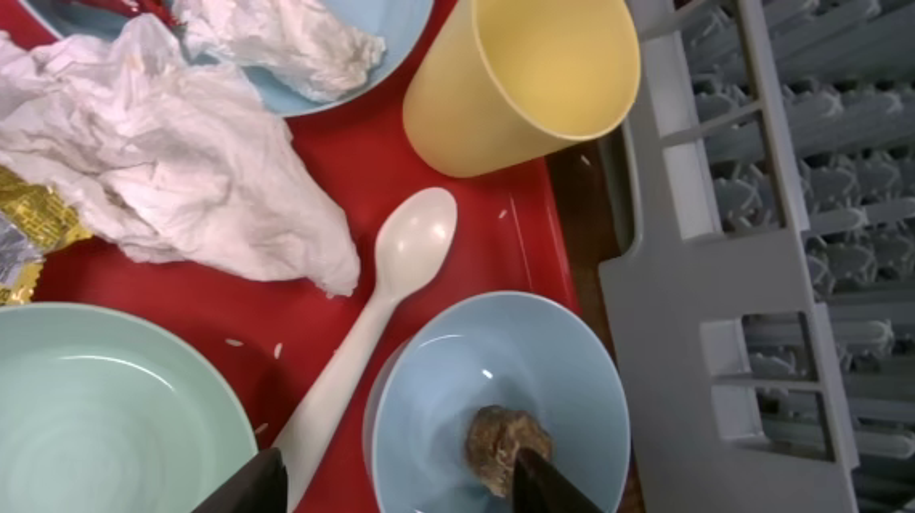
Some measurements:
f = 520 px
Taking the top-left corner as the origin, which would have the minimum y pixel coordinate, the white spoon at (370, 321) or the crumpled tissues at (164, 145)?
The crumpled tissues.

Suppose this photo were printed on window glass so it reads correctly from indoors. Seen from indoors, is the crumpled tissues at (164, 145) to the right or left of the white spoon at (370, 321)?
Left.

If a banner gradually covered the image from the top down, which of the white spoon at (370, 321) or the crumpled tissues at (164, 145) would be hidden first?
The crumpled tissues.

